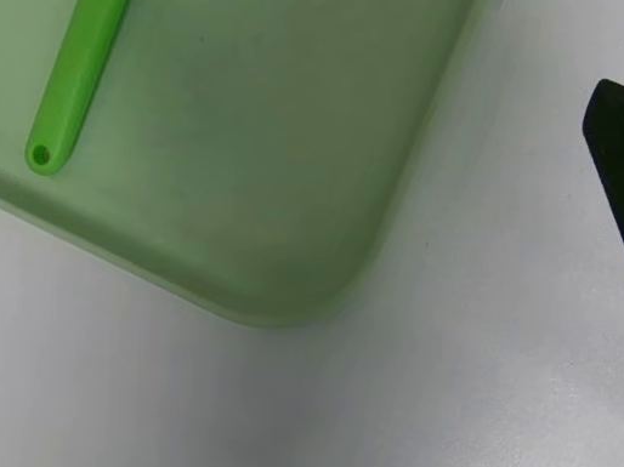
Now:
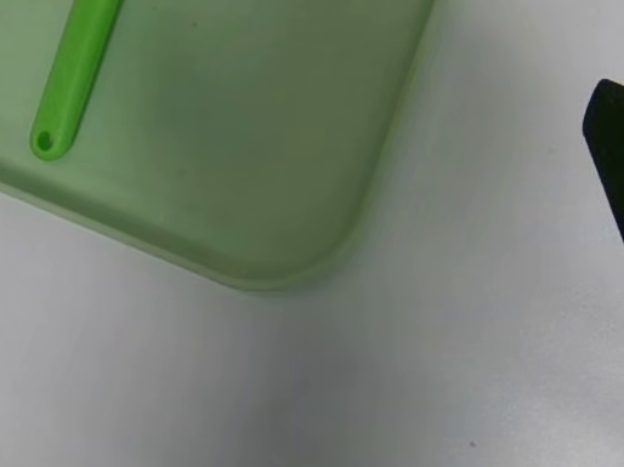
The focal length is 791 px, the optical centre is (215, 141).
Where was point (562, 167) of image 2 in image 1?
[584, 216]
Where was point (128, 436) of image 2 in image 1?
[120, 460]
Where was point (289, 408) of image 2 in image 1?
[286, 444]
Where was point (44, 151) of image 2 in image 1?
[40, 165]
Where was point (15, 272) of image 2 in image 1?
[7, 286]
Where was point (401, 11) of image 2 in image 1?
[424, 39]
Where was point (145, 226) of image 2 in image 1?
[144, 248]
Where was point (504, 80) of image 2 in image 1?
[529, 120]
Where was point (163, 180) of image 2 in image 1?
[164, 201]
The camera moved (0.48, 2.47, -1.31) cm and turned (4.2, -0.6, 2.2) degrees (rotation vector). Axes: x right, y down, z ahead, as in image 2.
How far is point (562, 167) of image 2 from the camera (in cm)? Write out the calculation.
Same point in image 1: (584, 216)
Lens distortion: small
With the camera's turn undone = (584, 216) rotated by (-4.2, 0.6, -2.2) degrees = (601, 261)
Shift in y = 261 - 167 = 94 px
Pixels from centre = 261 - 141 = 120 px
Depth = (focal length * move down - pixels from centre * move ahead) / shift = (791 * 2.47 - 120 * (-1.31)) / 94 = (1953.77 - (-157.2)) / 94 = 2110.97 / 94 = 22.5 cm
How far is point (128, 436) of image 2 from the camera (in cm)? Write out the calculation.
Same point in image 1: (120, 460)
Lens distortion: small
With the camera's turn undone = (120, 460) rotated by (-4.2, 0.6, -2.2) degrees = (139, 533)
Shift in y = 533 - 436 = 97 px
Pixels from centre = 533 - 141 = 392 px
Depth = (focal length * move down - pixels from centre * move ahead) / shift = (791 * 2.47 - 392 * (-1.31)) / 97 = (1953.77 - (-513.52)) / 97 = 2467.29 / 97 = 25.4 cm
